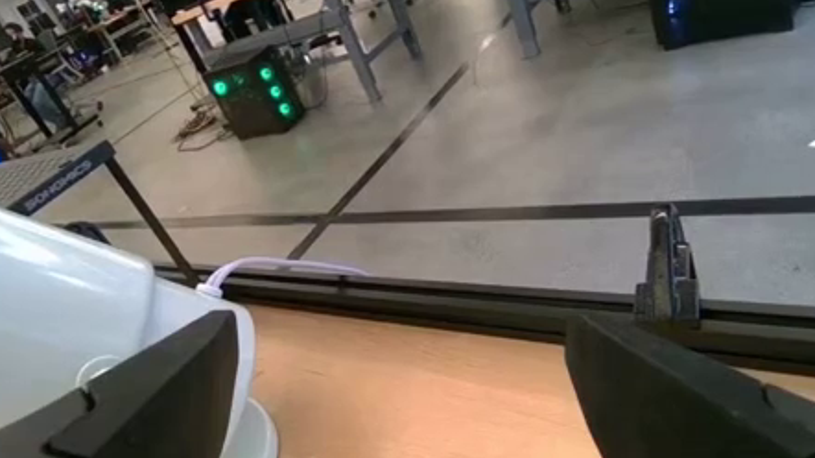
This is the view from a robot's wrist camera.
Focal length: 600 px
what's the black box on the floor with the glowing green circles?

it looks like a desktop computer tower with green lit fans.

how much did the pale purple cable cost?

i can't tell what the cable cost from a photo.

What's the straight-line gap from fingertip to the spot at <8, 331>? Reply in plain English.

The straight-line distance between the gripper tips and the spot at <8, 331> is 17.7 cm.

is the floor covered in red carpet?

no, it's a bare grey floor.

